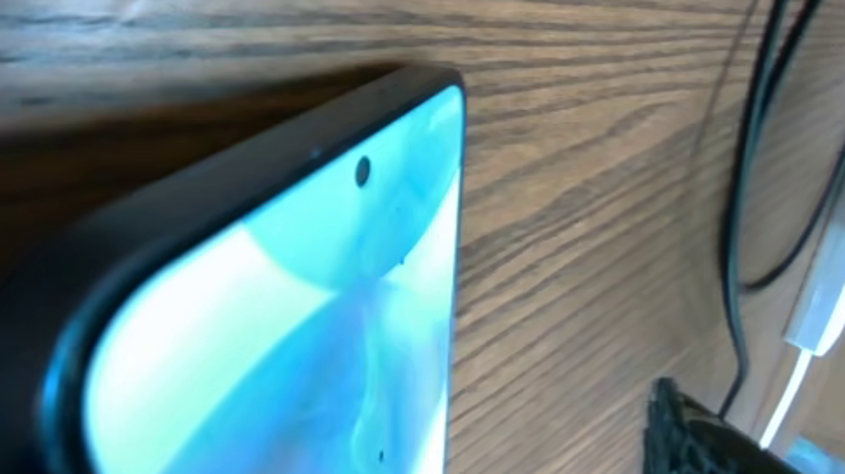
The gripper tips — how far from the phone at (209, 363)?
I'd put it at 0.050 m.
